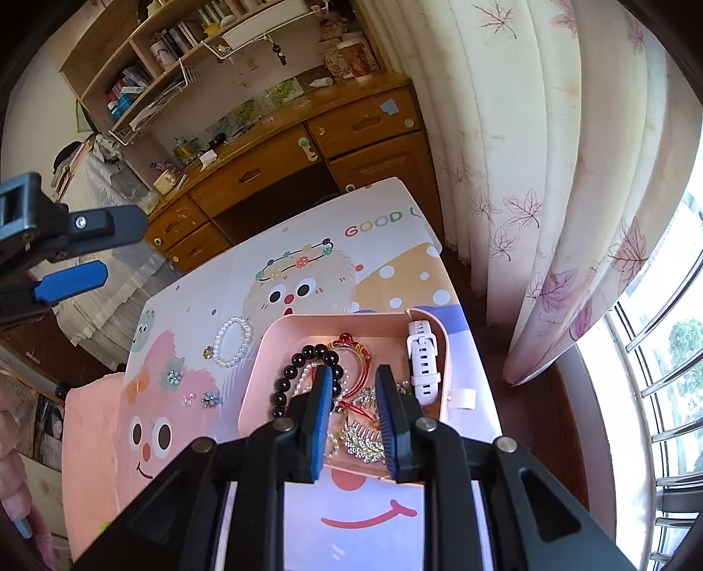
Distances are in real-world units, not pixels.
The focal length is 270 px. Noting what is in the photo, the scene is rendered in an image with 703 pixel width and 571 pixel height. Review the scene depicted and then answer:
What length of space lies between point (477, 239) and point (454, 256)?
13.09 inches

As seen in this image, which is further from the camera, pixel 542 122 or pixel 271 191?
pixel 271 191

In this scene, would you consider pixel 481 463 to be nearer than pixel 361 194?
Yes

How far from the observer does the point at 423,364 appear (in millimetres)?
175

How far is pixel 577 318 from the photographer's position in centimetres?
27.6

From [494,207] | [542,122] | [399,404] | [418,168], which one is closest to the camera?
[399,404]

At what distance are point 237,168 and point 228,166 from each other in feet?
0.109

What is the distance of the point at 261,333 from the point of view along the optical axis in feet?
1.076

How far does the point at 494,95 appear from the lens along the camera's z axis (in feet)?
0.848

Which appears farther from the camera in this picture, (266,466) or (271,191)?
(271,191)

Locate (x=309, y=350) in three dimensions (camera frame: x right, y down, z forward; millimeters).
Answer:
(-44, 48, 264)

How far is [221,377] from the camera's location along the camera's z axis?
0.316 metres

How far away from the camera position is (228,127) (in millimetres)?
1036

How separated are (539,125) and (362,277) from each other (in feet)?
1.054

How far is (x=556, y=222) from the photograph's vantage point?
0.279 m

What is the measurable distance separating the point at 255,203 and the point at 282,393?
0.825 meters

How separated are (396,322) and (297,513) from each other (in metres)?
0.206

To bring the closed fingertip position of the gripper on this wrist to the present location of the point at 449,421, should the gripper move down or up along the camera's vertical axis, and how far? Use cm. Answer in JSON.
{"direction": "down", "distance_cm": 6.1}

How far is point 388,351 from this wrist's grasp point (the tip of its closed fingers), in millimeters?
123

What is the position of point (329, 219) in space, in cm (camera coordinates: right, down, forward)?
(-3.6, -12.9, 40.2)

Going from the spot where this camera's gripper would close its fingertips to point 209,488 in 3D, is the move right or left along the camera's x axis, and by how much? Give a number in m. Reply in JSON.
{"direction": "left", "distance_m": 0.039}

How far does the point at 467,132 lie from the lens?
429mm

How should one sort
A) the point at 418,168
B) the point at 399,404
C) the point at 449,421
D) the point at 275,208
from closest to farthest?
the point at 399,404, the point at 449,421, the point at 418,168, the point at 275,208

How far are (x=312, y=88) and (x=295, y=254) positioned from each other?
1057 mm

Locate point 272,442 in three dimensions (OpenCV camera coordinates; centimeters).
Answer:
(-2.4, 4.1, 7.0)

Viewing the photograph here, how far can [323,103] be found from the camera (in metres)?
0.665

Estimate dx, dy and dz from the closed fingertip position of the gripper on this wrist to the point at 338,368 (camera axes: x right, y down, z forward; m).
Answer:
(-0.014, 0.023, 0.111)
